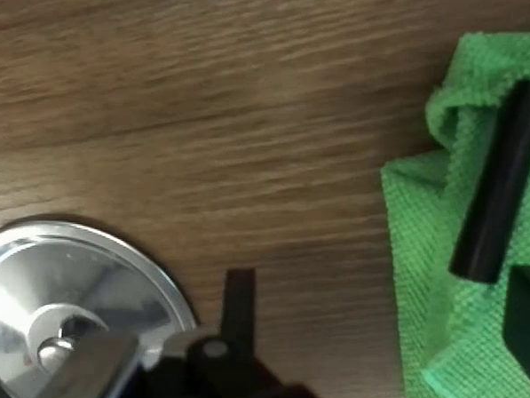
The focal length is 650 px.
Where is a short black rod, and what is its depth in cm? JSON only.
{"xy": [502, 179], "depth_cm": 17.0}
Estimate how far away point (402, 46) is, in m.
0.194
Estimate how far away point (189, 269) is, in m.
0.236
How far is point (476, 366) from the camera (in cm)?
20.1
